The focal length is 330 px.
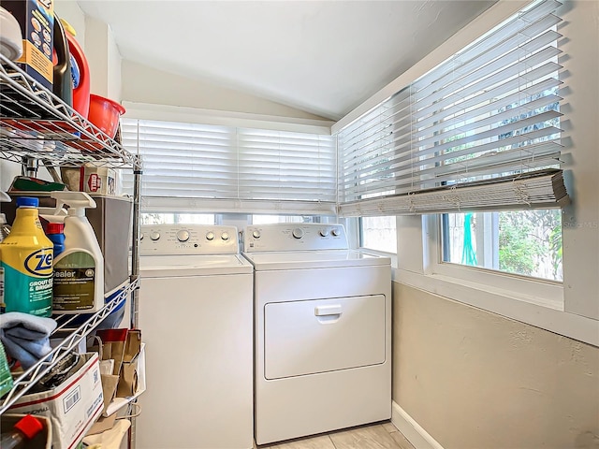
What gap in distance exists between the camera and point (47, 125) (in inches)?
29.5

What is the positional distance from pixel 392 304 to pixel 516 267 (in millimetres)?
748

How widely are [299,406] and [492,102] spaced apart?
1.60 meters

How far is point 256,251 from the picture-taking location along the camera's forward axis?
83.5 inches

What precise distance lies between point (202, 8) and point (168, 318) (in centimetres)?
148

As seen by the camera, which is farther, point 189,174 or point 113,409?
point 189,174

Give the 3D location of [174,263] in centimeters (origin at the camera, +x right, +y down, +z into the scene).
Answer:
(-65, 20, 171)

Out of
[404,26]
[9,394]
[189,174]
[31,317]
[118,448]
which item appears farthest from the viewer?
[189,174]

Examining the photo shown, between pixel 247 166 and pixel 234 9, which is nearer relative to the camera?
pixel 234 9

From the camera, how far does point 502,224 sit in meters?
1.33

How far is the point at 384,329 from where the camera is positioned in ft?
5.91

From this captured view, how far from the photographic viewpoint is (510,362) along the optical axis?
1.14 meters

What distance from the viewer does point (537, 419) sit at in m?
1.05

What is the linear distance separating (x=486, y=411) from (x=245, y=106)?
2271 millimetres

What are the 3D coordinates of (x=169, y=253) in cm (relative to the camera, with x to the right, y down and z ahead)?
(-77, 18, 196)

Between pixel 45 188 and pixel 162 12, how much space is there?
1194 mm

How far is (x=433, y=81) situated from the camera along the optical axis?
1475mm

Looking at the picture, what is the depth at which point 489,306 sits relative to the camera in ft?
4.02

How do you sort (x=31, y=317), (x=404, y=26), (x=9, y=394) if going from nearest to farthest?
1. (x=9, y=394)
2. (x=31, y=317)
3. (x=404, y=26)

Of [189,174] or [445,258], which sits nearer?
[445,258]

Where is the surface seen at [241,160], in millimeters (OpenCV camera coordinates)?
(-415, -455, 2328)

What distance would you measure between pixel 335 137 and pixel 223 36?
3.54ft

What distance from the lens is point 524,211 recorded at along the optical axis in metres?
1.21
